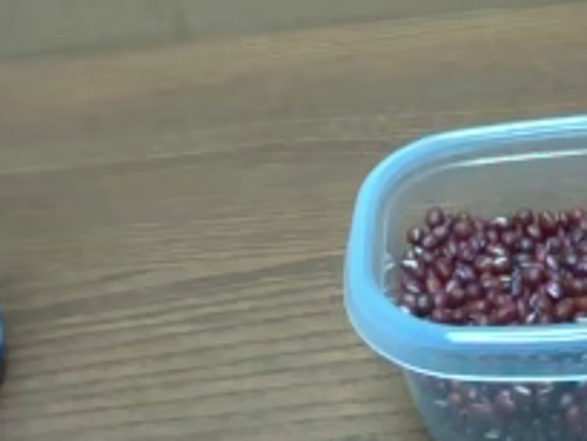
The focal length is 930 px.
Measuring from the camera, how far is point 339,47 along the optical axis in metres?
0.59

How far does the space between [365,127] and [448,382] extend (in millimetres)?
252

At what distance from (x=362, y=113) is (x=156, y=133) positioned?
118mm

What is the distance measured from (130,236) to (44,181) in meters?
0.09

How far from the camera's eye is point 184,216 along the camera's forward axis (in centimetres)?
46.3

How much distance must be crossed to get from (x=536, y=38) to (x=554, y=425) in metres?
0.33

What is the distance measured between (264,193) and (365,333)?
201 millimetres

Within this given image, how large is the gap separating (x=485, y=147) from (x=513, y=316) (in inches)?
2.88

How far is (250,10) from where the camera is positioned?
0.63 m

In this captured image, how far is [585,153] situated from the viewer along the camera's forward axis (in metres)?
0.33

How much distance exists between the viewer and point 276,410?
0.35m

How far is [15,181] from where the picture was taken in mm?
524

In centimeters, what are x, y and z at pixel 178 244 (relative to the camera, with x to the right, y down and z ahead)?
(-5.1, 1.0, 44.6)

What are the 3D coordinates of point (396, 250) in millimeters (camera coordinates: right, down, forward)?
(36, 10, 321)

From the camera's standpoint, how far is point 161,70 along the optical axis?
610 millimetres

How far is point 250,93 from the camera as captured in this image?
1.848 feet

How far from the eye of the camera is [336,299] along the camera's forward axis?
392 mm

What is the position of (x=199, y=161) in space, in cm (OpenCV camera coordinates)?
(-4.8, -3.2, 50.6)
